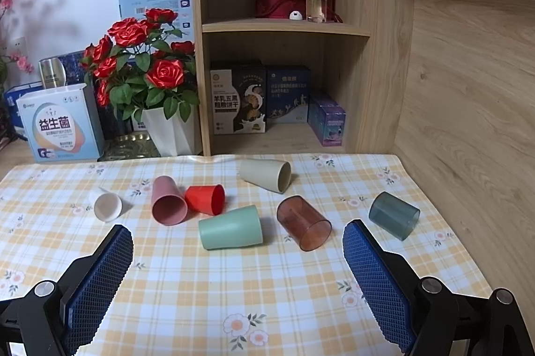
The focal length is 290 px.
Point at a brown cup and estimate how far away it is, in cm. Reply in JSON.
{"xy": [300, 220], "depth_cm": 47.8}
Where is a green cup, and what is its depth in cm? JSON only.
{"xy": [235, 228], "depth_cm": 47.4}
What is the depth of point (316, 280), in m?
0.429
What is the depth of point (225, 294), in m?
0.416
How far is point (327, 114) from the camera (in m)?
0.824
